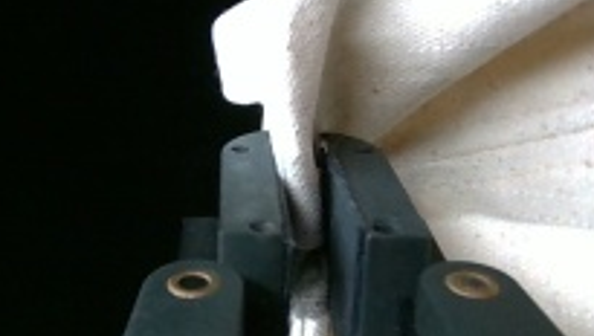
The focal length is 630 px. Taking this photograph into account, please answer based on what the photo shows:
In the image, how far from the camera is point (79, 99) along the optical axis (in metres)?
1.10

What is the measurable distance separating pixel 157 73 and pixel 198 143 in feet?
0.53

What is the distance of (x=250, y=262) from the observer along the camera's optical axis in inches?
3.20

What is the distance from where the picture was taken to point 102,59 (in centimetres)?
110.1

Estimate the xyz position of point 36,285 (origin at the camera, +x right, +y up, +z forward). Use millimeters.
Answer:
(-484, -217, 1135)

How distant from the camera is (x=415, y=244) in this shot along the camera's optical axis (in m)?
0.08

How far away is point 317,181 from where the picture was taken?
0.334ft

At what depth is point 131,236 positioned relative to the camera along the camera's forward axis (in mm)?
1205

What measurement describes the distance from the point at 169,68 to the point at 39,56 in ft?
0.78

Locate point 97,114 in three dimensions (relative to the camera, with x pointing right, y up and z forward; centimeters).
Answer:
(-36.5, 9.8, 111.9)

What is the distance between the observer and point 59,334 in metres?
1.18

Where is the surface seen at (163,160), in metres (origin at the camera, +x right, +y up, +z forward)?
(-0.259, 0.015, 1.202)

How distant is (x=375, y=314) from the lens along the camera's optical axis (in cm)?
8.2

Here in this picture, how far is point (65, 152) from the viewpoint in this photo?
3.625 feet
